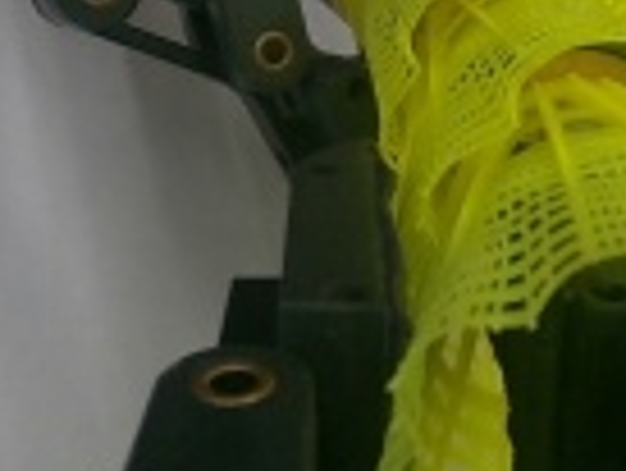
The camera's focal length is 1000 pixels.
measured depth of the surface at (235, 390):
71 mm.
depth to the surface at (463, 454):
87 mm.
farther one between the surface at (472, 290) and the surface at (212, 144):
The surface at (212, 144).
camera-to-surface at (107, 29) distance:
113 mm.
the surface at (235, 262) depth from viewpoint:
183 mm.
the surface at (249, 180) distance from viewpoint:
190 mm.
